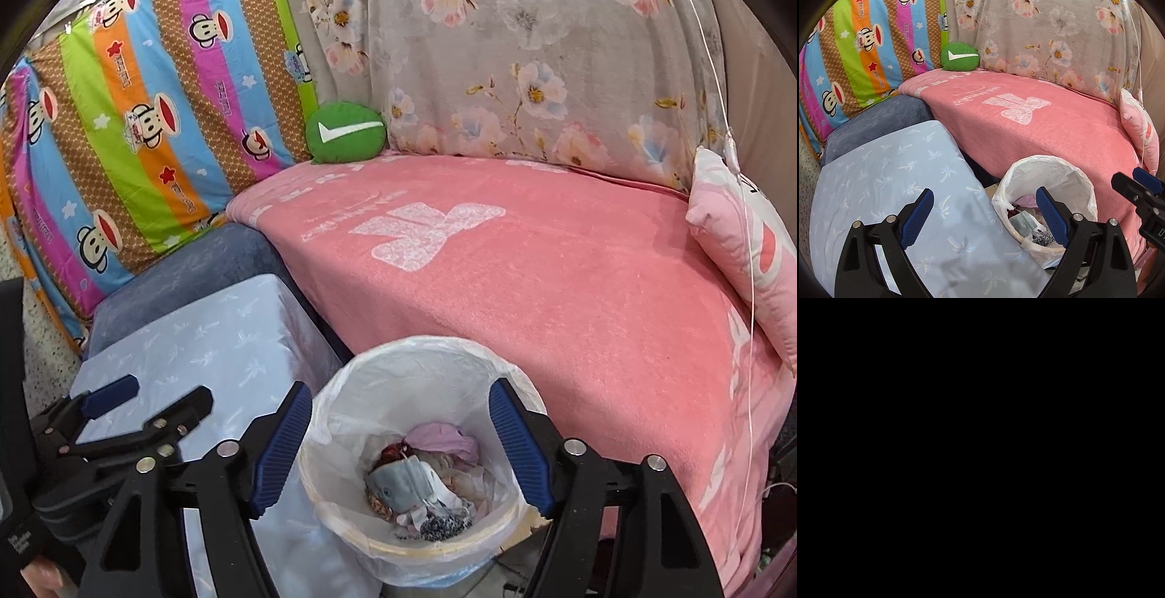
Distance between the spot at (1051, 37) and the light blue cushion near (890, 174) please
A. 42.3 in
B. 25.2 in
A

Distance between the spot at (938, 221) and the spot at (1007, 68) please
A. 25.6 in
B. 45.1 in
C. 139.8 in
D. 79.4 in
B

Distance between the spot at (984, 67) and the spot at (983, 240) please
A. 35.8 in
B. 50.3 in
B

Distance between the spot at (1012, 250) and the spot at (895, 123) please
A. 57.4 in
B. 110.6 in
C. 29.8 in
C

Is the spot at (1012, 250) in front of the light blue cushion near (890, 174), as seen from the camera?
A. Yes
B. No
A

